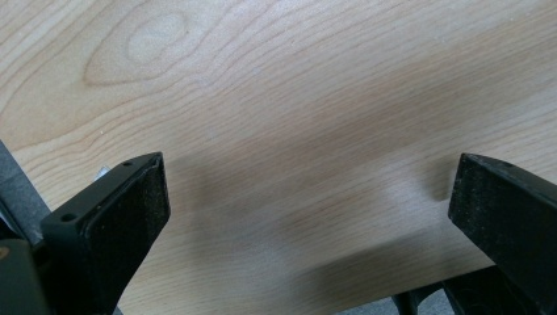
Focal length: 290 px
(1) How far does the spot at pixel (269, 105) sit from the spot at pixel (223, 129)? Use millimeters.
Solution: about 19 millimeters
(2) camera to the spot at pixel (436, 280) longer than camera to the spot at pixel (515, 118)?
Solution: yep
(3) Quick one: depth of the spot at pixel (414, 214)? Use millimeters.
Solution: about 108 millimeters
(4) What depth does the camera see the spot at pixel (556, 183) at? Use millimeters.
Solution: about 98 millimeters
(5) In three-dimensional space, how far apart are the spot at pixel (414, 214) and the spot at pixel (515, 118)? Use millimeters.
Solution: about 46 millimeters
